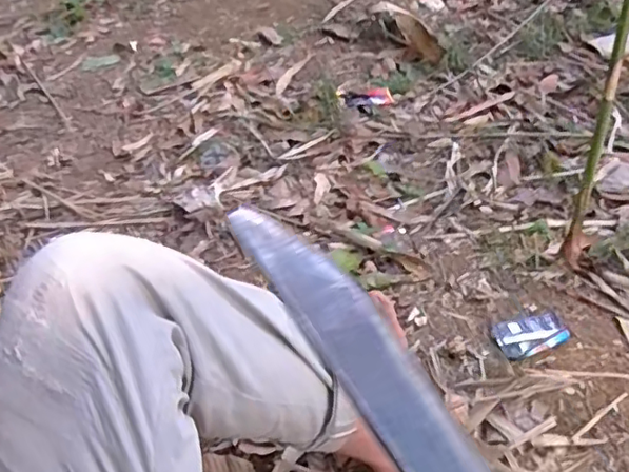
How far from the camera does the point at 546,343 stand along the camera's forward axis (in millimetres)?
793

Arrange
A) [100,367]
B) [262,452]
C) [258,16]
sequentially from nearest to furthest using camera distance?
[100,367] < [262,452] < [258,16]

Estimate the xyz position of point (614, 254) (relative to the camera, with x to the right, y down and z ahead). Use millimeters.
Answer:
(462, 28, 953)

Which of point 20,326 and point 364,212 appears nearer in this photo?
point 20,326

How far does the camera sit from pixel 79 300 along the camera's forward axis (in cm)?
41.8

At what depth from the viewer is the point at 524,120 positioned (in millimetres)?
1266

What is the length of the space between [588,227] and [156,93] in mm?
970

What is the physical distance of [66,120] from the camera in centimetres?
137.4

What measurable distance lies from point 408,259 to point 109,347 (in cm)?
60.0

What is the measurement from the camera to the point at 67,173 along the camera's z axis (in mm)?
1192

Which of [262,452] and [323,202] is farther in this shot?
[323,202]

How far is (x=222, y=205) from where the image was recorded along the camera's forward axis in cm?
106.4

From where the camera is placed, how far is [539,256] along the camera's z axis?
0.952 metres

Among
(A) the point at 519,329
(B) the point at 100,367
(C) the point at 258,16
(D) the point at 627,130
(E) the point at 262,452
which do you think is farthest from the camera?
(C) the point at 258,16

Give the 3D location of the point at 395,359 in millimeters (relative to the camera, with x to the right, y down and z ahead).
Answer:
(30, 46, 232)

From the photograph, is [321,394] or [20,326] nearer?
[20,326]

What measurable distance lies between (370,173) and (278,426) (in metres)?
0.675

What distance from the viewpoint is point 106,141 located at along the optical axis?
4.223 ft

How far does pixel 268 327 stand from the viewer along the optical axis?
21.82 inches

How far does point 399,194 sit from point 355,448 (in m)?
0.552

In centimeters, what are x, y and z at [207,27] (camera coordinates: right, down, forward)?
(-28.6, -55.5, 166.4)

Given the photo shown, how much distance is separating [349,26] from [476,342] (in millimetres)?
1071

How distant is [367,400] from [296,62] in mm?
1397
